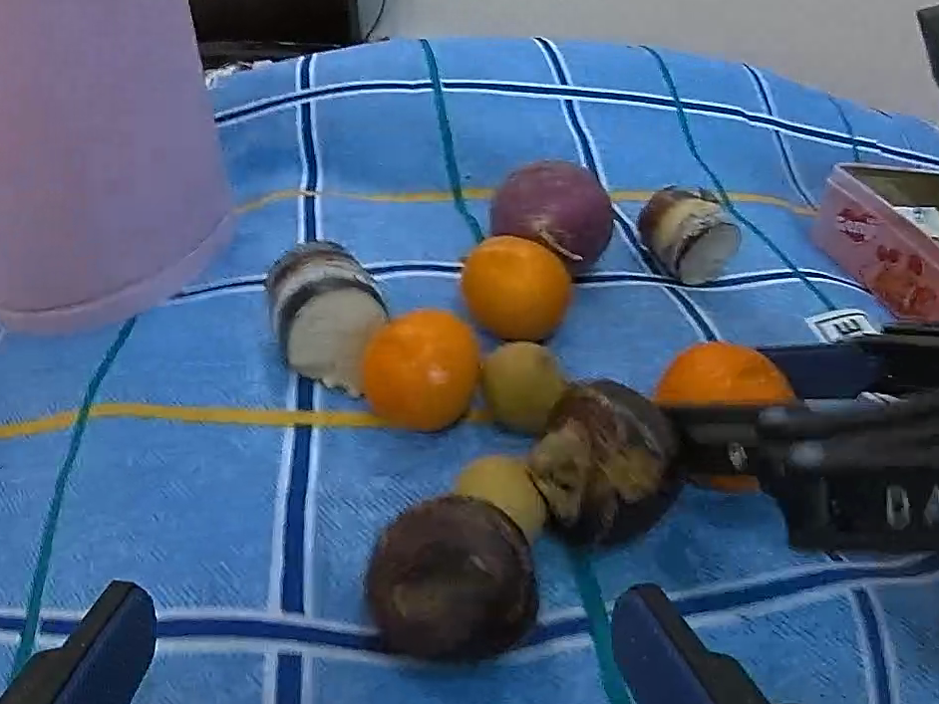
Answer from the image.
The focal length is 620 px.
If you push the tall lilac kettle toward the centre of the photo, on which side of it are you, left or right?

Left.

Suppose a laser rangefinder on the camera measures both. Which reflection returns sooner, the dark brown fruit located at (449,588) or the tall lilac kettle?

The dark brown fruit.

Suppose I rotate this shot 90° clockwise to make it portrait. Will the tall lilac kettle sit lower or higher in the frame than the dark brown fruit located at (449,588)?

Higher.

